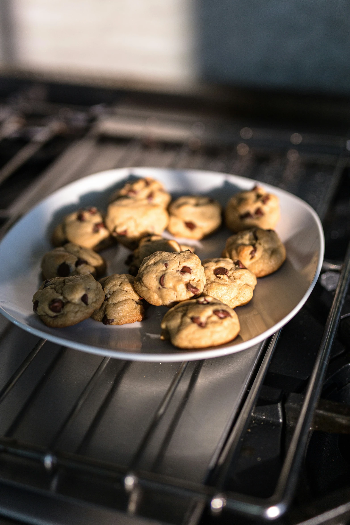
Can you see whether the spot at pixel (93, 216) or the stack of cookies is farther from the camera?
the spot at pixel (93, 216)
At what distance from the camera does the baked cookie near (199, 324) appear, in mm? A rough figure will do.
about 488 millimetres
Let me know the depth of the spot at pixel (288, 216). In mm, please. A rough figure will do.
about 613 millimetres
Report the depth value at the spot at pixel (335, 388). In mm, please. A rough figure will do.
about 537 millimetres
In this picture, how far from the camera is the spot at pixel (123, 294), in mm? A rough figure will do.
about 529 millimetres
